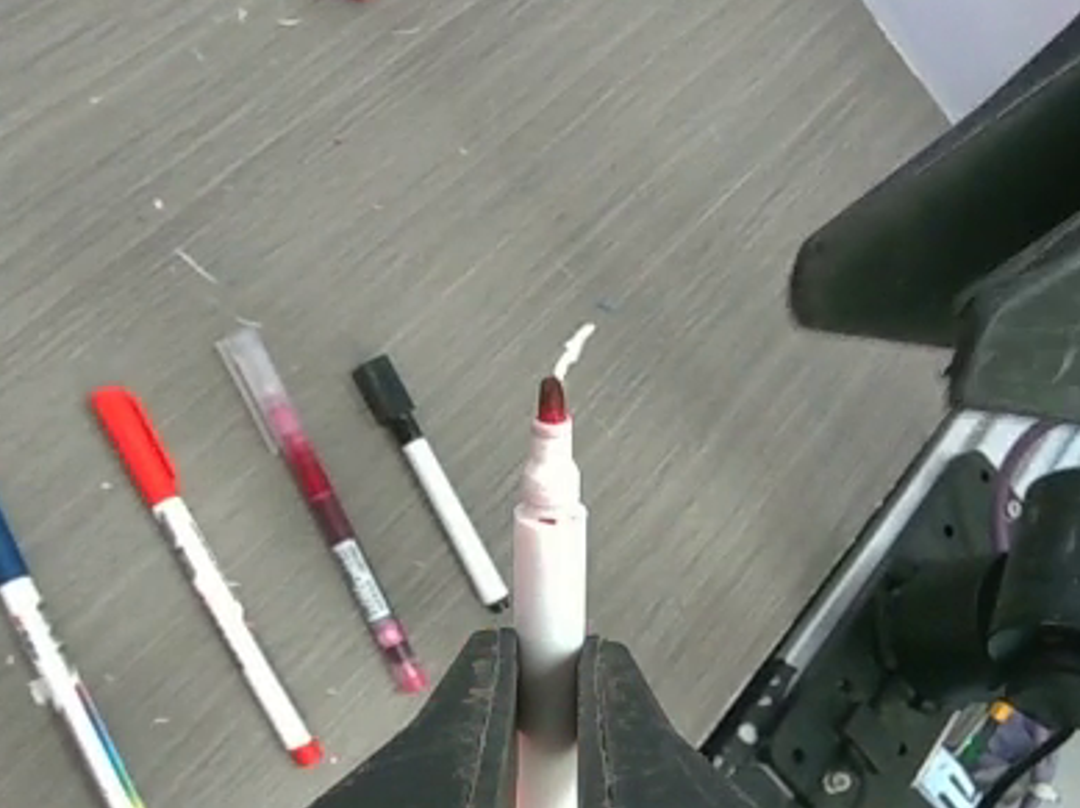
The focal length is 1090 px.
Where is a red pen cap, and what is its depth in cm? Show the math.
Pixel: (117, 406)
Edges: (107, 388), (166, 498)
Apparent size = √((166 - 107)² + (498 - 388)²) = 125 px
Physical size ≈ 4.1 cm
Distance = focal length · physical size / apparent size = 1090 · 4.1 / 125 = 35.8 cm
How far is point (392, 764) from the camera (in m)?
0.098
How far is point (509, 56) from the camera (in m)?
0.461
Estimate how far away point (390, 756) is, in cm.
10.0
